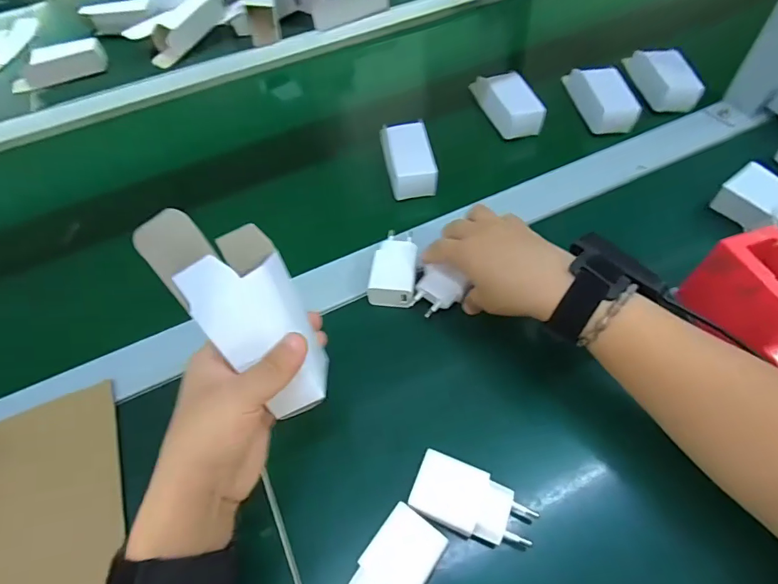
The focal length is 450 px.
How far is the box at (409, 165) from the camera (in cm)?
50.8
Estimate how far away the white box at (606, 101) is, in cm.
55.2
